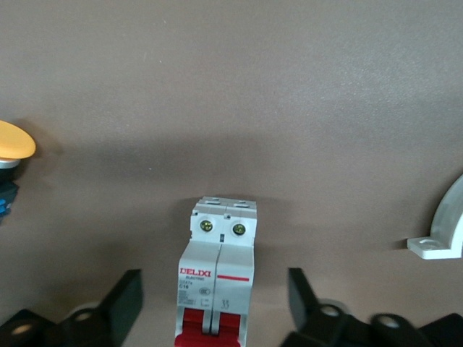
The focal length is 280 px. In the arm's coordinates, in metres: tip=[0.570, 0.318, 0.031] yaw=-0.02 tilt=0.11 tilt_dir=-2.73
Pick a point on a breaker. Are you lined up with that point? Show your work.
Breaker: at (215, 267)
Where the gripper would land: (214, 276)
Offset right in the picture: about 0.005 m
Offset up in the picture: about 0.018 m
Picture right, in the arm's axes = (cos(yaw), sin(yaw)) = (cos(-0.02), sin(-0.02)) = (1.000, -0.020)
Picture up, in the arm's axes = (-sin(yaw), cos(yaw)) = (0.020, 1.000)
Move = offset right * picture right + offset up * picture up = 0.005 * (1.000, -0.020) + 0.018 * (0.020, 1.000) = (0.005, 0.018) m
New position = tip + move = (0.570, 0.318) + (0.005, 0.018) = (0.575, 0.336) m
Distance to move = sqrt(0.005^2 + 0.018^2) = 0.019 m
Lined up (within 0.02 m)? 0.019 < 0.02, so yes
